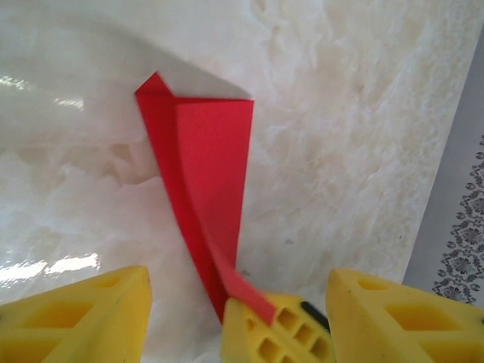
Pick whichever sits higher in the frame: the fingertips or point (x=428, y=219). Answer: point (x=428, y=219)
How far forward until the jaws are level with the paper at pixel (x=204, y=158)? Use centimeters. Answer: 10.0 centimeters
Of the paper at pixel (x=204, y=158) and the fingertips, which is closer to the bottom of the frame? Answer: the fingertips
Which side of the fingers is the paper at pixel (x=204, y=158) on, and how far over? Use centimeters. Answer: left by 2.0 centimeters
